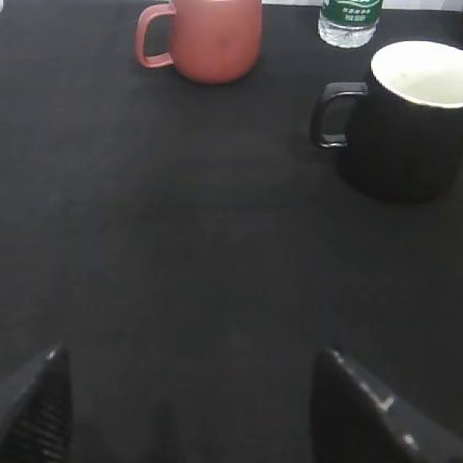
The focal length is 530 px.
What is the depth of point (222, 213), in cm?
38.8
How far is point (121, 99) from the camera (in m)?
0.489
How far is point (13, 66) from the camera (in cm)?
52.7
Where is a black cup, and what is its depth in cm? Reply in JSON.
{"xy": [415, 120], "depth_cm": 35.3}
